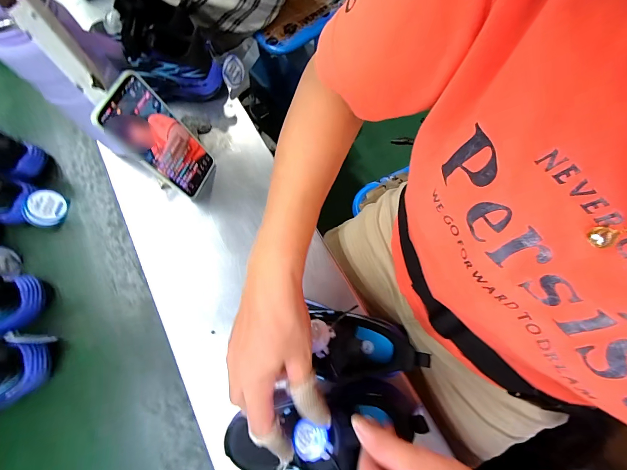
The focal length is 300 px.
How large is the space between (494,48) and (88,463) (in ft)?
1.780

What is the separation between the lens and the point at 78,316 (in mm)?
421

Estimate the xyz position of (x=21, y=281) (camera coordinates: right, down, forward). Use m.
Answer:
(-0.395, 0.063, 0.406)

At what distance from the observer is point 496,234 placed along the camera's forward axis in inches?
7.39

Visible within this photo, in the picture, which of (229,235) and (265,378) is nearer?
(265,378)

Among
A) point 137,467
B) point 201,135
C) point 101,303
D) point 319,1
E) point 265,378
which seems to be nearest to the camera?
point 265,378

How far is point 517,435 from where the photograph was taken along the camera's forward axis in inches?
14.76

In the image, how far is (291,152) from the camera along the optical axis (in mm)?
250

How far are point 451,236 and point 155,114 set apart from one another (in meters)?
0.361

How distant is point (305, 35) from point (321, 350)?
0.822 meters

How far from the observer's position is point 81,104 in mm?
377

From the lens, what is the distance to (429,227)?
0.823 ft

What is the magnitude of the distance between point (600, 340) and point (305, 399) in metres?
0.192

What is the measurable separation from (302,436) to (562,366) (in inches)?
7.80

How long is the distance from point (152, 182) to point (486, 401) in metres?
0.549

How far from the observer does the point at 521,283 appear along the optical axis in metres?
0.194

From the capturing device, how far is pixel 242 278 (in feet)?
1.332

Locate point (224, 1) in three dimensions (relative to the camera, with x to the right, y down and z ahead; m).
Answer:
(-0.211, -0.557, 0.715)

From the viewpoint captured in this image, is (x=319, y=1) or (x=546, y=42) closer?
(x=546, y=42)

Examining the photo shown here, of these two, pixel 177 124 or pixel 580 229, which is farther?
pixel 177 124

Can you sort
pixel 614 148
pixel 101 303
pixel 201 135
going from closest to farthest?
pixel 614 148, pixel 101 303, pixel 201 135

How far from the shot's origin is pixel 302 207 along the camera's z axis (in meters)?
0.227

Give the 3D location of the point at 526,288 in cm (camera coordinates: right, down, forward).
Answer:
(13.7, 3.4, 19.3)
